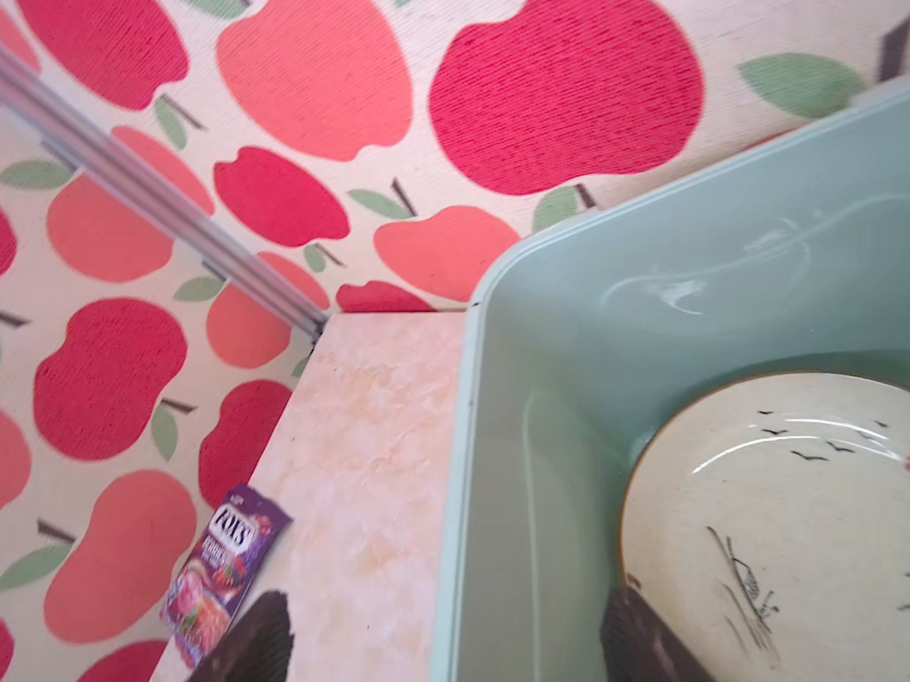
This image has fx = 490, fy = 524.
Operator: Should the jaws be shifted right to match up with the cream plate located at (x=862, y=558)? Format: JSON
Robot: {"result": true}
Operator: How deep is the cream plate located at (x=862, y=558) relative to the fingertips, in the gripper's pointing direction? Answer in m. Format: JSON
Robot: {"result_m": 0.099}
